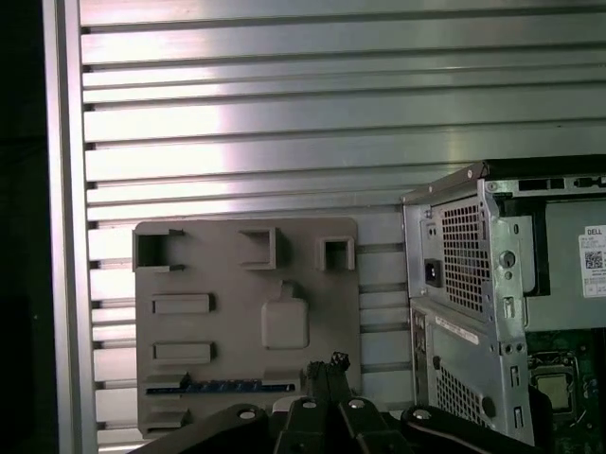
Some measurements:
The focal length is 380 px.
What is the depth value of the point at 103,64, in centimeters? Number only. 37.9
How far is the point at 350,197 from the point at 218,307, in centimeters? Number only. 17.0
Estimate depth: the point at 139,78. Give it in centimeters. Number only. 37.8
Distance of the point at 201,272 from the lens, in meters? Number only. 0.366
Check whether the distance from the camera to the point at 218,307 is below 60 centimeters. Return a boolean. true
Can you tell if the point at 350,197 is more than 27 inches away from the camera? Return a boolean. false
